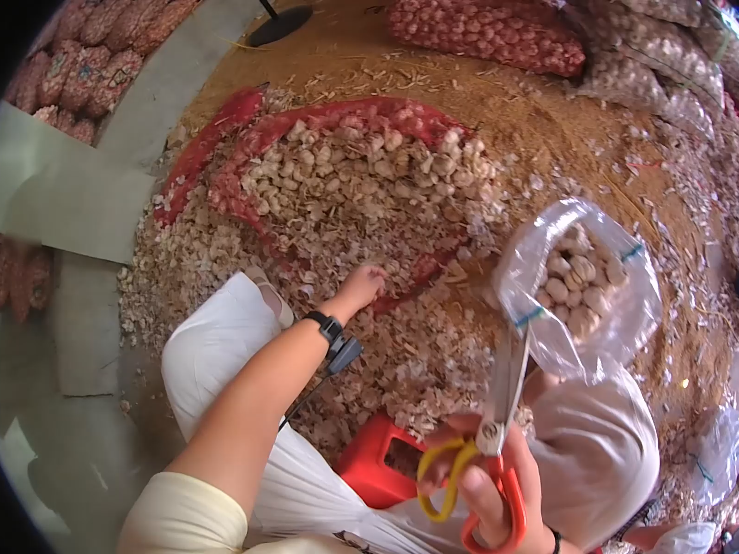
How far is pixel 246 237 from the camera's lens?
2.976 feet

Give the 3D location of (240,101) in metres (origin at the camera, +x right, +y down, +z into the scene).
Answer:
(-0.553, -0.727, 0.935)

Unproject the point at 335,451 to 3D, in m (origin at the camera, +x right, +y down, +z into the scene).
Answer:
(-0.100, 0.467, 0.662)

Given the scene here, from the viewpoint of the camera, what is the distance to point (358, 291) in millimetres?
474

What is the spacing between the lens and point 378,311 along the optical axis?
736 mm

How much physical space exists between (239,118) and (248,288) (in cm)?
76.8

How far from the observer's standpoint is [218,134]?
0.979 m

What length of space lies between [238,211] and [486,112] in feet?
2.735

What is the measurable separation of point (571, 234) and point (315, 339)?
479 millimetres

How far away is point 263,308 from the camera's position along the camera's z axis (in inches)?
24.21

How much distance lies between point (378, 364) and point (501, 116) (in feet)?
2.721

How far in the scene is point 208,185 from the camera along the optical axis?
38.52 inches

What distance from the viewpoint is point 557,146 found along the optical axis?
0.661m

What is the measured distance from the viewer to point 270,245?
2.803 feet

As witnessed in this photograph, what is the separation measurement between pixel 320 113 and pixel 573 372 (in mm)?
848

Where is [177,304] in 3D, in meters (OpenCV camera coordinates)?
(-0.748, 0.102, 0.918)

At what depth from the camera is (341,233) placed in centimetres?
77.8

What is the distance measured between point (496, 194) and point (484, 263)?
7.69 inches
